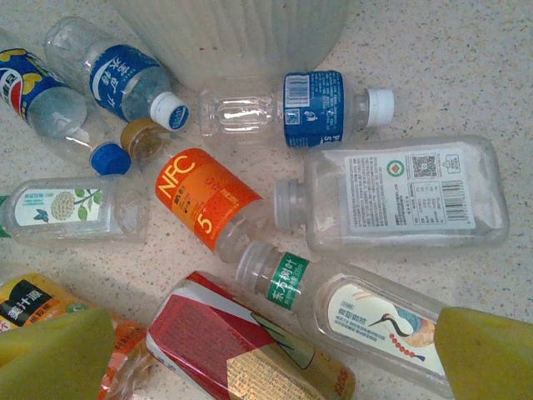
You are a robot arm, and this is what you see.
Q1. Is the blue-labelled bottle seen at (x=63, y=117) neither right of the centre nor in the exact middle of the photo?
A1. yes

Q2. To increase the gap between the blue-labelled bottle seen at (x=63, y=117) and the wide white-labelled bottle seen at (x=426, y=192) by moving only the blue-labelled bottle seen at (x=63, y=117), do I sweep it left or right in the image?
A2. left

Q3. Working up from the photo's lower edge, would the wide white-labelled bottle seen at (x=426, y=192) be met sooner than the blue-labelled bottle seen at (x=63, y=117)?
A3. yes

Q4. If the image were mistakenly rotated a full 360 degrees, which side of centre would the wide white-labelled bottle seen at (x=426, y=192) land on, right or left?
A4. right

